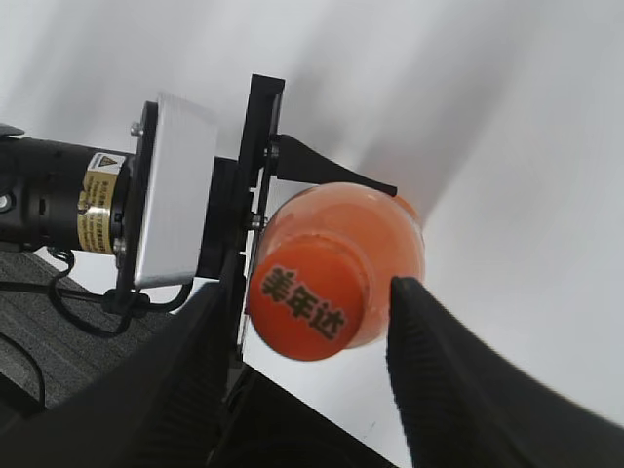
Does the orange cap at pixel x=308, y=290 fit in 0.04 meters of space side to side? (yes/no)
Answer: yes
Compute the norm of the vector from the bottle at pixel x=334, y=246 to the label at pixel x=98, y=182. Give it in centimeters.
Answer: 16.5
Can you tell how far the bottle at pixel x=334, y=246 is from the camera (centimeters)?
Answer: 11.7
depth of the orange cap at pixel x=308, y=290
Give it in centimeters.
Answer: 11.3
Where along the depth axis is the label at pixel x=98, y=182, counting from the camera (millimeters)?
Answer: 237
